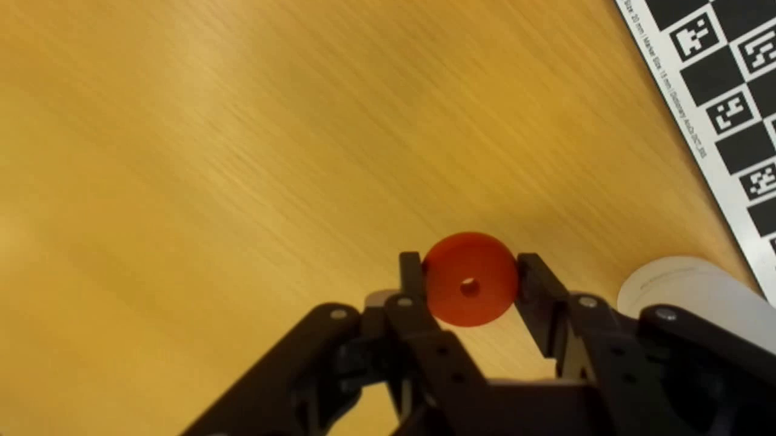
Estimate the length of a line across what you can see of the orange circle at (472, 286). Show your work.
Real size ≈ 3.7 cm
Opposite edges: (464, 232), (478, 326)
Size in the image = √((478 − 464)² + (326 − 232)²) = 95 px
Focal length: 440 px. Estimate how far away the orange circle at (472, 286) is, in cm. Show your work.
Distance from the camera = focal length × real size / size in the image = 440 × 3.7 / 95 = 17.1 cm
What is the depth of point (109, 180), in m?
0.29
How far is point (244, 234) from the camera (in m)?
0.29
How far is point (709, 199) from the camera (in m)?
0.23
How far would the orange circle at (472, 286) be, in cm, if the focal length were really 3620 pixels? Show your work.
Distance from the camera = focal length × real size / size in the image = 3620 × 3.7 / 95 = 141.0 cm
